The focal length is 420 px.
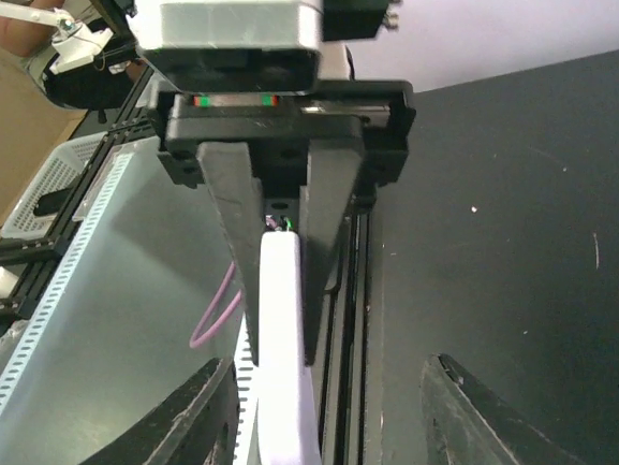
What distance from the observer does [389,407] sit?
39.5 cm

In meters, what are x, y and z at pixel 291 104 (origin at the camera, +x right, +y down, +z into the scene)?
(-0.007, -0.046, 0.153)

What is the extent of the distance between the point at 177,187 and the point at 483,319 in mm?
533

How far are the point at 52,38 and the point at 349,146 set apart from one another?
1.475 m

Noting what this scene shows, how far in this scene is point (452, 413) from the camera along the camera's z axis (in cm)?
7.4

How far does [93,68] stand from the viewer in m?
1.253

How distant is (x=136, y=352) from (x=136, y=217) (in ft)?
0.855

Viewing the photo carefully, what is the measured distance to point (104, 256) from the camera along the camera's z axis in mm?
685

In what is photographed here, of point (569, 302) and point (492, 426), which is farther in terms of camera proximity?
point (569, 302)

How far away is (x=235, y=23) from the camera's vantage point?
9.2 cm

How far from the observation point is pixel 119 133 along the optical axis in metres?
0.927

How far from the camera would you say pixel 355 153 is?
5.75 inches

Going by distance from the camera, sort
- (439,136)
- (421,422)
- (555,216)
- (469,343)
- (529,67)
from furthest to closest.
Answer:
(529,67) > (439,136) > (555,216) > (469,343) > (421,422)

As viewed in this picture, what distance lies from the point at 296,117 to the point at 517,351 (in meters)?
0.341

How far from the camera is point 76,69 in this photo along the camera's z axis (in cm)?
128.1

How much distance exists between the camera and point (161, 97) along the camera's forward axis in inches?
6.17

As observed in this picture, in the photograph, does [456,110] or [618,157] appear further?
[456,110]

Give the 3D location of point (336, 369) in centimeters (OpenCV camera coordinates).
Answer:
(2.8, 14.2, 43.5)

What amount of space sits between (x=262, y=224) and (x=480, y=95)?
22.27 inches

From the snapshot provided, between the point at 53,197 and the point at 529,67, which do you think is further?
the point at 53,197

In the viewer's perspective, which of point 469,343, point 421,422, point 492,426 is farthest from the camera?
point 469,343

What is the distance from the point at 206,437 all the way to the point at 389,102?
13.3 centimetres

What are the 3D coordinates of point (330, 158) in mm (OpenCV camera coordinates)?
(7, -26, 146)
